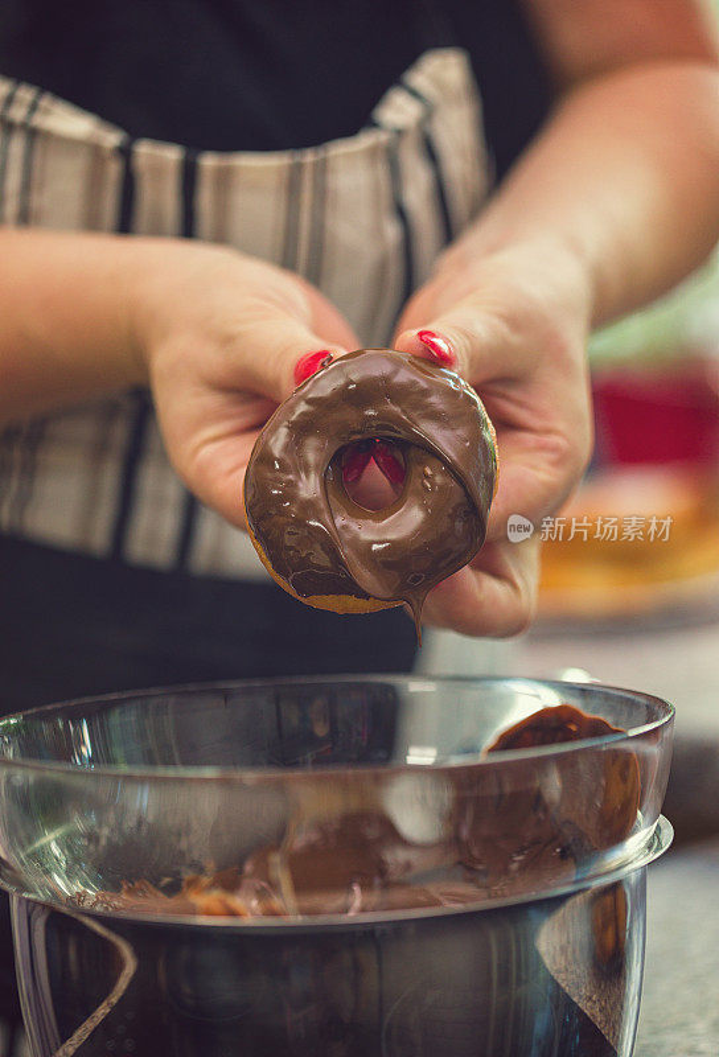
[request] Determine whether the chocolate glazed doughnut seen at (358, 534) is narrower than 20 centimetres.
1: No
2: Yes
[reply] 2: Yes
